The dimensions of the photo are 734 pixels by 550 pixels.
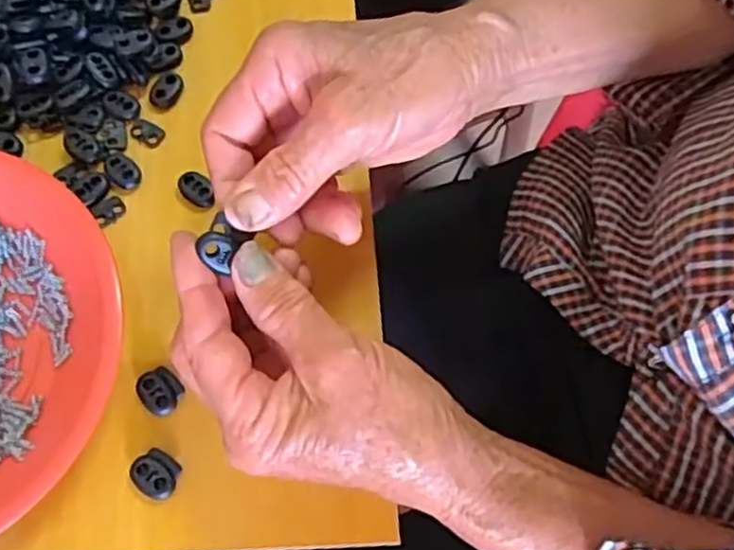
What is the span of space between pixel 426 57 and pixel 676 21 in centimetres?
13.5

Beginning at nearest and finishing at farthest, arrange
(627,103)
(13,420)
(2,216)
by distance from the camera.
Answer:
(13,420) → (2,216) → (627,103)

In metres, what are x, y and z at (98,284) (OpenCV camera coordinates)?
(-0.125, 0.004, 0.330)

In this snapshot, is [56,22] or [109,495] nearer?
[109,495]

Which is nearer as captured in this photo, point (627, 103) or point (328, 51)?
point (328, 51)

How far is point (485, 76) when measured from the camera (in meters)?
0.298

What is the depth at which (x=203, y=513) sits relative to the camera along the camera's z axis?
317 mm

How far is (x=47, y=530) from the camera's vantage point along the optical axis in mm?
315

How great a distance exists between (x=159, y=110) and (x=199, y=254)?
14.2 centimetres

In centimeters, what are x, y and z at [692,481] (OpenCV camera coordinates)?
(15.3, 9.7, 35.2)

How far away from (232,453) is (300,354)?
45 millimetres

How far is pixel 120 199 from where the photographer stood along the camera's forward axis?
36.9 centimetres

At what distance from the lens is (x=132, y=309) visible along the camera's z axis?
1.144 feet

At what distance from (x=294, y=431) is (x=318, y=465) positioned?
0.016m

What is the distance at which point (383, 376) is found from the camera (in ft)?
0.873

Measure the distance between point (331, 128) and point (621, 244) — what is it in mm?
188

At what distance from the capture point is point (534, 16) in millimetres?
305

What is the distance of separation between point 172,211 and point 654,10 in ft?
0.808

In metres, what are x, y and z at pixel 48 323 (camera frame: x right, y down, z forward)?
(-0.154, 0.023, 0.342)

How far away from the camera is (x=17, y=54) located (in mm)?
374

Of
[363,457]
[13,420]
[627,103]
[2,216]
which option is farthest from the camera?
[627,103]

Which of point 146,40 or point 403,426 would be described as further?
point 146,40

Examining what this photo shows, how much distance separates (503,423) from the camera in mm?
393
